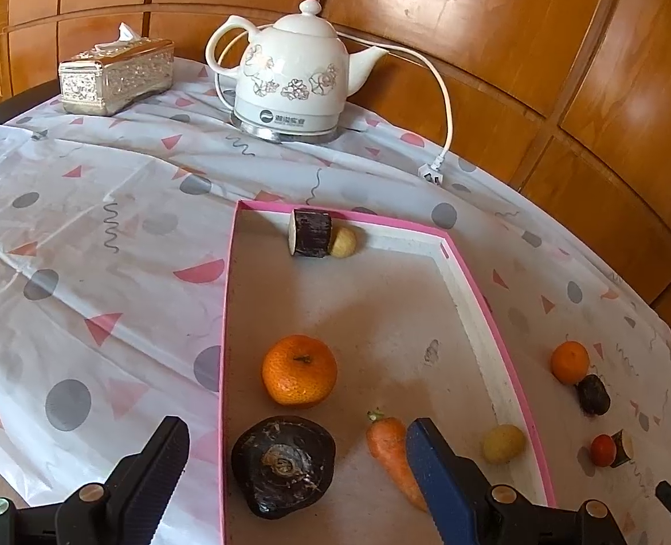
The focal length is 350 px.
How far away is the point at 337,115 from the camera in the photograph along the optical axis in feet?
1.487

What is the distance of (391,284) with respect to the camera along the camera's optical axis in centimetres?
28.0

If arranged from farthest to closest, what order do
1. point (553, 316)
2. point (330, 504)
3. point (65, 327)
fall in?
point (553, 316) → point (65, 327) → point (330, 504)

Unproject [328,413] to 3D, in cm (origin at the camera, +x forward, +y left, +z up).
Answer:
(18.6, 0.3, -7.9)

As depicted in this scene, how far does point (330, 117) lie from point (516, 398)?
1.296 ft

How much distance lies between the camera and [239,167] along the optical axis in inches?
13.64

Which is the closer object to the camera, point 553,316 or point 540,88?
point 553,316

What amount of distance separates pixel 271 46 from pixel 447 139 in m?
0.243

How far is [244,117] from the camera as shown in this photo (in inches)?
16.73

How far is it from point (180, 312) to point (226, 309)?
0.048 meters

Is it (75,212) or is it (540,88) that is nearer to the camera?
(75,212)

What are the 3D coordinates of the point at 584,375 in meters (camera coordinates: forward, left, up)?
(0.264, -0.242, -0.085)

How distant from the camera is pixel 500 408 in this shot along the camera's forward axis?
0.216 metres

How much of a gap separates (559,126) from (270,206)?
0.465 m

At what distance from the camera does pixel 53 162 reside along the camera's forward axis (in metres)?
0.300

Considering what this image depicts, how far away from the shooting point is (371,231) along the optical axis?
0.300m

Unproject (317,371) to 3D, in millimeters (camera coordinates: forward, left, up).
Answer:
(167, 9, -48)

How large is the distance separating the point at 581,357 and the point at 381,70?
471mm

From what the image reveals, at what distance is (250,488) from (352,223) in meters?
0.218

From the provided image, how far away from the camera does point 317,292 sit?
0.822ft

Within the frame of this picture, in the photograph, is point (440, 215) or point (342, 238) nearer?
point (342, 238)

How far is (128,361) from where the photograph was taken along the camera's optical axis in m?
0.172

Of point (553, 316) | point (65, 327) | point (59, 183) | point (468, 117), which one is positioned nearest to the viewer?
point (65, 327)
